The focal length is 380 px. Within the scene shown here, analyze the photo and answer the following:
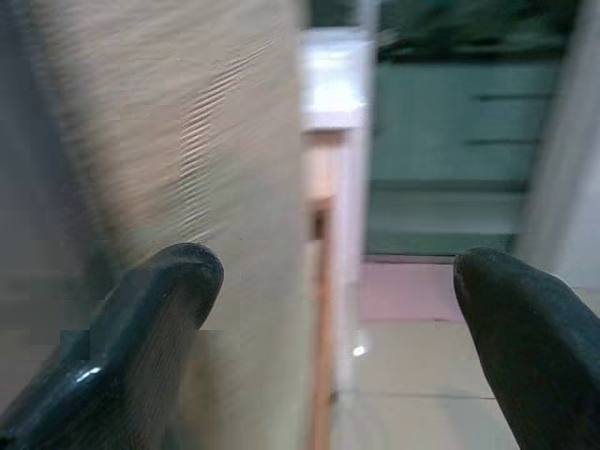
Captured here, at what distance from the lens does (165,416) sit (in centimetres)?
7.5

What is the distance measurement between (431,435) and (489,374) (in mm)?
960

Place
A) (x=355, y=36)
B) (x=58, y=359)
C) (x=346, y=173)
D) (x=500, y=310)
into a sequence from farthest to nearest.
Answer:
(x=355, y=36), (x=346, y=173), (x=500, y=310), (x=58, y=359)

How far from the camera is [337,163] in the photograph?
67.0 centimetres

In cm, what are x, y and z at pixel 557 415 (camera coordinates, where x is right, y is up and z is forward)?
(4.2, -3.1, 6.3)

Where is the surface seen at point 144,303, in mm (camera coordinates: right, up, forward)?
(-27, -13, 67)

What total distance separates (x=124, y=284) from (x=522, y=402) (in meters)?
0.08

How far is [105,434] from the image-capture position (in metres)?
0.06

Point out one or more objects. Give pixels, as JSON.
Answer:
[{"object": "cloth", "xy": [205, 141]}]

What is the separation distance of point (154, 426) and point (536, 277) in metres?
0.08

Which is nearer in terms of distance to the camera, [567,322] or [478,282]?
[567,322]

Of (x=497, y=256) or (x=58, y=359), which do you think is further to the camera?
(x=497, y=256)

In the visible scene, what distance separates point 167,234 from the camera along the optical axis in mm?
120

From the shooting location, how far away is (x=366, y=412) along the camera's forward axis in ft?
3.06

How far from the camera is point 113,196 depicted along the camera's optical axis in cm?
10.6

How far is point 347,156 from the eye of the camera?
66.2cm

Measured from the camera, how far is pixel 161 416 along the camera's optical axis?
0.07m

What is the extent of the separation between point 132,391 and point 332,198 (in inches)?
25.61
